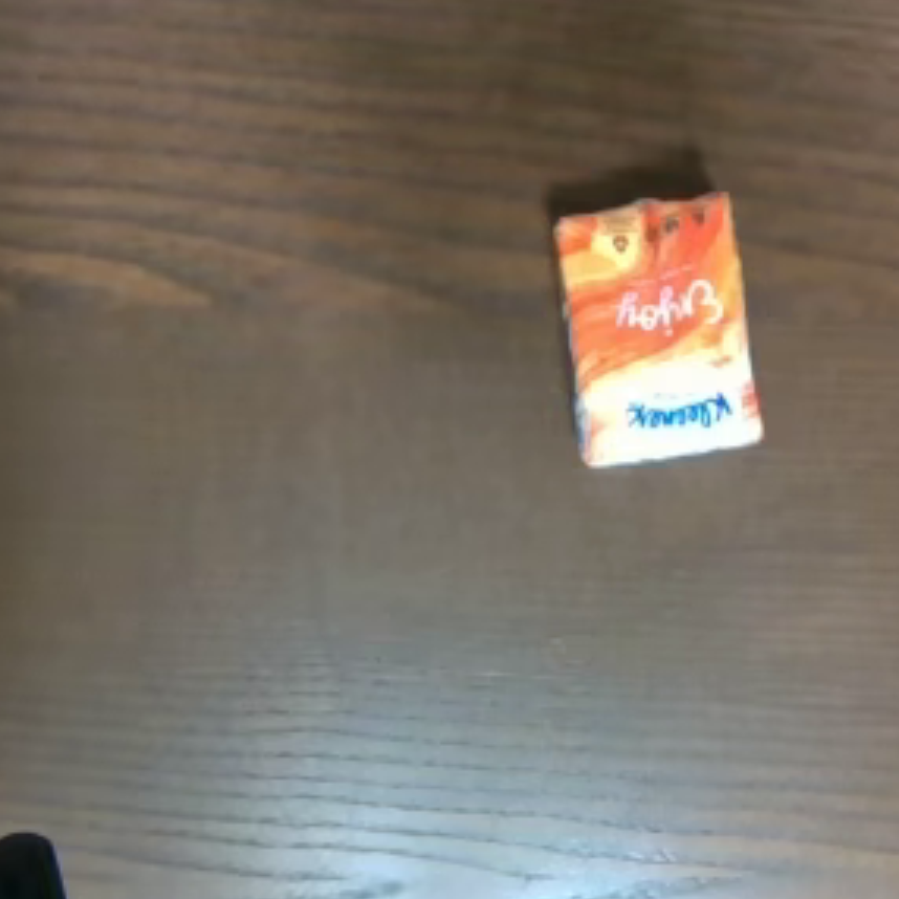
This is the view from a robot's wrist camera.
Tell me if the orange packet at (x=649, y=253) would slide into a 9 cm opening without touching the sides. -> Yes
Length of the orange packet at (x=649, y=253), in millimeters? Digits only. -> 75
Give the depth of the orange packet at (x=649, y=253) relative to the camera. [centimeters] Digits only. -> 29.5
